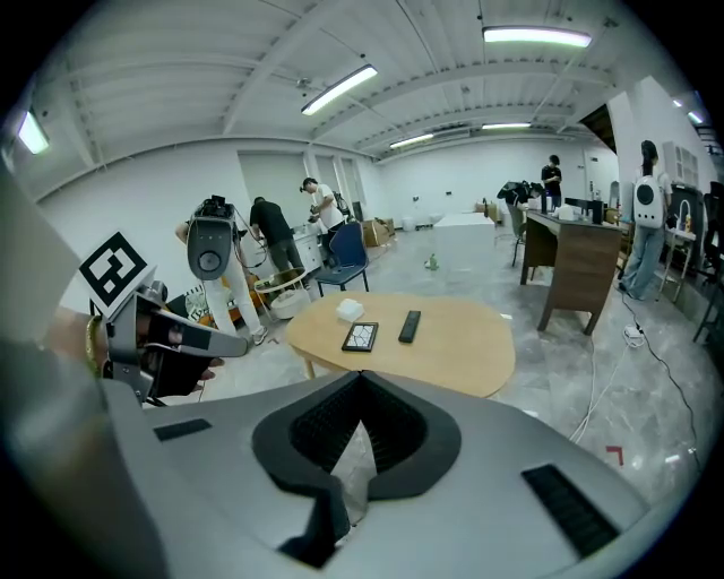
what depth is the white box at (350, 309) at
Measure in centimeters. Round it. 75 cm
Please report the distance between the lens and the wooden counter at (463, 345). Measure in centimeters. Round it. 48 cm
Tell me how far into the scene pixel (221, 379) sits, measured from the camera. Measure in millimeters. 1075 mm
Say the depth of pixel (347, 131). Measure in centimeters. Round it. 309 cm
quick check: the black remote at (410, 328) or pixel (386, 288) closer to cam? The black remote at (410, 328)
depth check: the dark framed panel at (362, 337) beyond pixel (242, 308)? No
